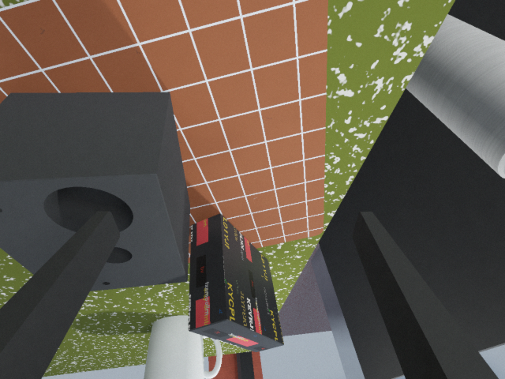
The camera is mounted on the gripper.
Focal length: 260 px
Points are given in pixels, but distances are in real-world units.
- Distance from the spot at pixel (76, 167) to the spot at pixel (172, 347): 41.6 cm
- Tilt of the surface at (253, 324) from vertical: 0 deg
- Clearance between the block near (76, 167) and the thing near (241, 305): 2.6 cm
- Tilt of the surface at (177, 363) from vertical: 1 deg
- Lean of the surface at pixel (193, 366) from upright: 1 deg
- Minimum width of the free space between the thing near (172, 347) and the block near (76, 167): 29.9 cm
